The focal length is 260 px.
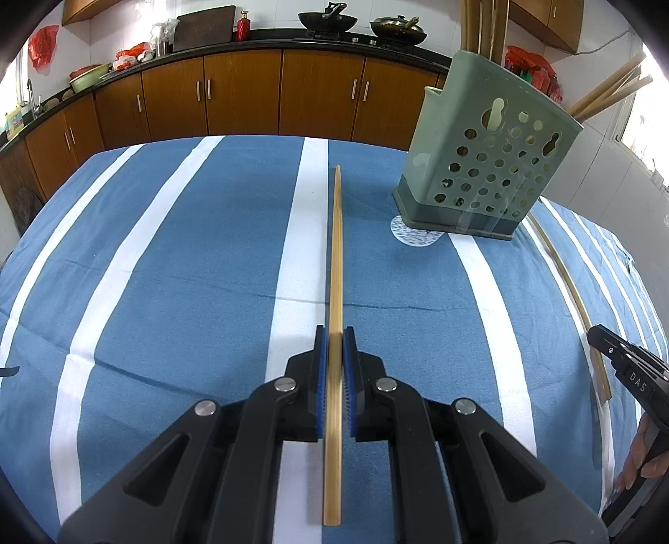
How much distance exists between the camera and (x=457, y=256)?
0.589 ft

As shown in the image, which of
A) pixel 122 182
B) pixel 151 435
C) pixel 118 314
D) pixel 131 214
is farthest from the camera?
pixel 122 182

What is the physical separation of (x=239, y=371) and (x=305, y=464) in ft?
0.173

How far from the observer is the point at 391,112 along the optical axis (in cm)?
106.6

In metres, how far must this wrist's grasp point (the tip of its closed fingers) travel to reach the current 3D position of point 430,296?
0.067

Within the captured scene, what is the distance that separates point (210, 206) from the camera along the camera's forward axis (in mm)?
179

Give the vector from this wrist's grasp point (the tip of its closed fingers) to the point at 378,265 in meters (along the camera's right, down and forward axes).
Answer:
(0.029, -0.040, 0.032)

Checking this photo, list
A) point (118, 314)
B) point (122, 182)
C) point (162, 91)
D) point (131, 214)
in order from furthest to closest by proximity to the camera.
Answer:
point (162, 91) → point (122, 182) → point (131, 214) → point (118, 314)

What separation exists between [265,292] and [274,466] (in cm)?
10.2

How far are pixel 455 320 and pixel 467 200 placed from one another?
0.313ft

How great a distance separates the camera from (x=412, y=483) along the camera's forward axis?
3.9cm

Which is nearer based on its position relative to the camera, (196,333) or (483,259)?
(196,333)

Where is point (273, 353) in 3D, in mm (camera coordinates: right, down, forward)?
(-29, 39, 118)

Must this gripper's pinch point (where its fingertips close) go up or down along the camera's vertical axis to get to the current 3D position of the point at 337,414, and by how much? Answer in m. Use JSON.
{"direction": "down", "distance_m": 0.025}

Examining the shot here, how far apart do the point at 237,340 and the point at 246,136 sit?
0.829 ft

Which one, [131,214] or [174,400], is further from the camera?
[131,214]

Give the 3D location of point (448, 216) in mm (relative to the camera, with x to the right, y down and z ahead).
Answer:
(91, -45, 188)

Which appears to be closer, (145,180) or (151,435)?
(151,435)

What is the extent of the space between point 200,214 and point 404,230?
15.6 centimetres

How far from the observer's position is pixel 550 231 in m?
0.249

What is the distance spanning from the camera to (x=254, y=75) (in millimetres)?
862

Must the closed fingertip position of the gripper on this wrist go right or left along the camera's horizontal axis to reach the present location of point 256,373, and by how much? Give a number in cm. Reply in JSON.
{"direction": "left", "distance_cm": 3.6}

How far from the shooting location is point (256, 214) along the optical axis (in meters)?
0.178

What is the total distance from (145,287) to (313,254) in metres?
0.110

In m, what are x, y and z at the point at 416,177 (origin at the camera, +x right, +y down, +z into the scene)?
(0.062, -0.072, 0.177)

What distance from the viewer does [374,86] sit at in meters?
0.955

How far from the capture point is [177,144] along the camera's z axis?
247 mm
